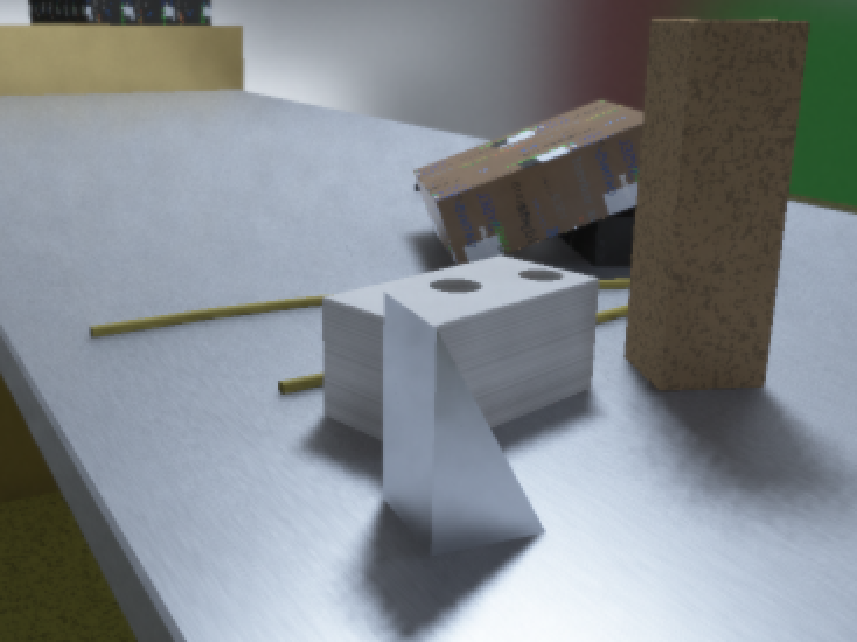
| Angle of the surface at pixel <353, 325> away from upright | 0 degrees |
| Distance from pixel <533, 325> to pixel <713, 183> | 9.7 centimeters |
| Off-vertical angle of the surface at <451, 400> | 0 degrees |
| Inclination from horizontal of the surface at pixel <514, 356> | 90 degrees |
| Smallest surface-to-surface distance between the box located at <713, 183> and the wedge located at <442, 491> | 12.0 centimeters |
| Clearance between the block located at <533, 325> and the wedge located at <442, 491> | 2.5 centimeters |
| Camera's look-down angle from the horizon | 17 degrees |
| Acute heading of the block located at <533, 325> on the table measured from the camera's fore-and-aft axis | 44 degrees |
